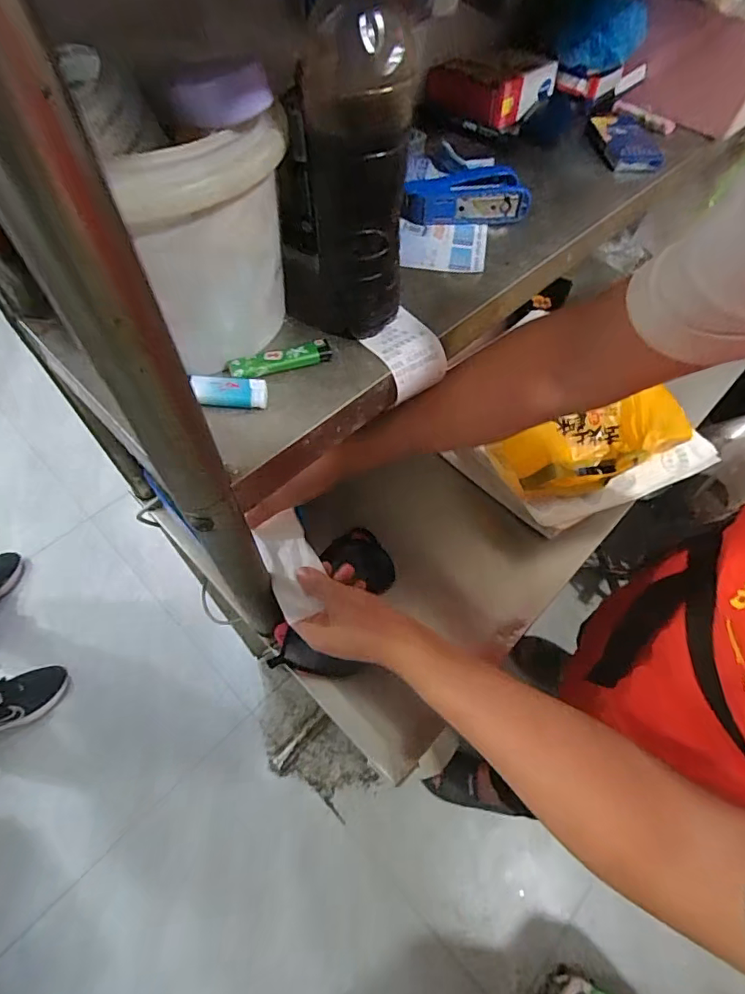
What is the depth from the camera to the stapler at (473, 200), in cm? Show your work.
Opposite edges: (403, 196), (530, 196)
Real size across the line of sight ≈ 12.7 cm
Size in the image = 530 - 403 = 127 px
Focal length ≈ 500 px
Depth = focal length * real size / size in the image = 500 * 12.7 / 127 = 50.0 cm
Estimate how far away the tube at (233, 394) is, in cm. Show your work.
Opposite edges: (192, 391), (267, 394)
Real size across the line of sight ≈ 5.6 cm
Size in the image = sqrt((267 - 192)^2 + (394 - 391)^2) = 75 px
Depth = focal length * real size / size in the image = 500 * 5.6 / 75 = 37.3 cm
